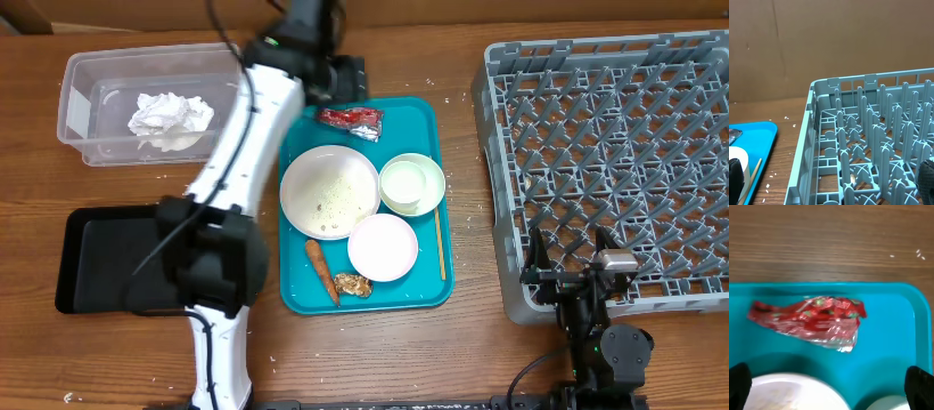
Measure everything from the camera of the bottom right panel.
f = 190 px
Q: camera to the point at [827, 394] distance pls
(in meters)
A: 0.217 meters
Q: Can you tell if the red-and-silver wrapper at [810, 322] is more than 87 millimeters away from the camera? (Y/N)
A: Y
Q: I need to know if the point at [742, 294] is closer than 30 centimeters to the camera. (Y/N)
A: Y
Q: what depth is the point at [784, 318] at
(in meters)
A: 0.194 meters
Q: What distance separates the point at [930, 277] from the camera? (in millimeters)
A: 276 millimeters
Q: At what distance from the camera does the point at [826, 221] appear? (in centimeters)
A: 24.1 centimeters
